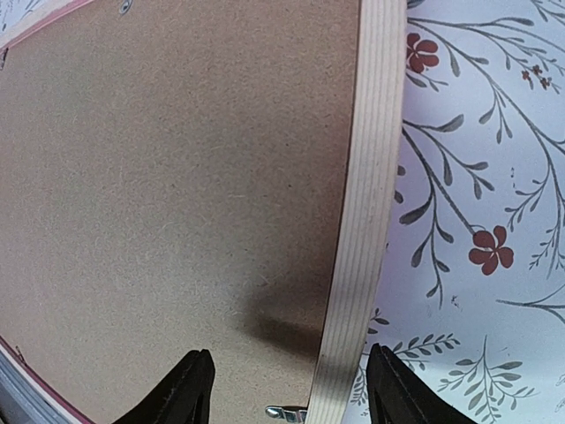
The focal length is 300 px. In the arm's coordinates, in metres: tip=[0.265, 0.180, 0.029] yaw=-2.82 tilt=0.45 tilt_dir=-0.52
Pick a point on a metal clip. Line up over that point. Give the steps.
Metal clip: at (295, 414)
Where the gripper would land: (298, 344)
Gap right in the image ≈ -0.001 m
Gap up in the image ≈ -0.039 m
Image right, in the arm's axes = (cos(yaw), sin(yaw)) = (cos(-2.82), sin(-2.82)) = (-0.949, -0.316)
Image up, in the arm's axes = (-sin(yaw), cos(yaw)) = (0.316, -0.949)
Move = gap right · image right + gap up · image up = -0.001 · (-0.949, -0.316) + (-0.039) · (0.316, -0.949) = (-0.011, 0.037) m
New position = tip + move = (0.265, 0.180) + (-0.011, 0.037) = (0.254, 0.217) m
Distance to move = √((-0.011)² + 0.037²) = 0.039 m
Lined up to begin with (within 0.02 m)? 0.039 ≥ 0.02, so no
